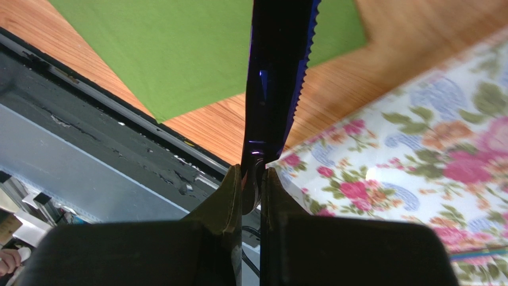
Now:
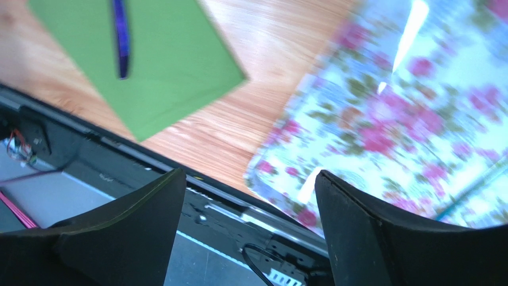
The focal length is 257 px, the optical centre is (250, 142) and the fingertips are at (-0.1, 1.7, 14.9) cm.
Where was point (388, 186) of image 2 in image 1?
[445, 214]
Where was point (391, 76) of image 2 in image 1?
out of view
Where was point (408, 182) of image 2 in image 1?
[475, 216]
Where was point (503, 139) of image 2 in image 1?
out of view
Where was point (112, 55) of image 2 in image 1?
out of view
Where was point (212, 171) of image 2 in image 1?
[214, 146]
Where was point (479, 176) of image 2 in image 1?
out of view
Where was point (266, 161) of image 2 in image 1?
[297, 155]
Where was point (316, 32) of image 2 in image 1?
out of view
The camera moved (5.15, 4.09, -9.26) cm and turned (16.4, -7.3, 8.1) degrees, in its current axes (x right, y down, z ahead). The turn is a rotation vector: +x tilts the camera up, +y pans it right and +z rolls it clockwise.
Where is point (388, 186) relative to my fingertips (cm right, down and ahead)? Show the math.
Match in image 1: (445, 214)
Lens distortion: small
Corrected for the turn = (445, 214) rotated by (-16.4, 7.3, -8.1) degrees = (550, 278)
Disparity in x = 550 - 388 = 162 px
Pixels from centre = 550 - 250 = 300 px
Depth = (focal length * move right - pixels from centre * move ahead) / disparity = (257 * 5.15 - 300 * (-9.26)) / 162 = (1323.55 - (-2778)) / 162 = 4101.55 / 162 = 25.3 cm
Right of the camera = (x - centre x) * depth / focal length = (388 - 250) * 25.3 / 257 = 13.6 cm
Down from the camera = (y - centre y) * depth / focal length = (186 - 142) * 25.3 / 257 = 4.3 cm
From the fingertips = (right, down, depth) - fingertips = (13.6, 4.3, 25.3) - (-0.1, 1.7, 14.9) = (13.7, 2.6, 10.4) cm
Would closing now pinch that exact spot? no
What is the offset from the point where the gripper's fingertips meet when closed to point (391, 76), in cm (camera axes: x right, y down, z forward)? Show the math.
Match in image 1: out of view, so can't triangulate
Depth by eye ≈ 19.7 cm
Right of the camera = (x - centre x) * depth / focal length = (391 - 250) * 19.7 / 257 = 10.8 cm
Down from the camera = (y - centre y) * depth / focal length = (76 - 142) * 19.7 / 257 = -5.1 cm
From the fingertips = (right, down, depth) - fingertips = (10.8, -5.1, 19.7) - (-0.1, 1.7, 14.9) = (10.9, -6.8, 4.8) cm
Would closing now pinch that exact spot? no
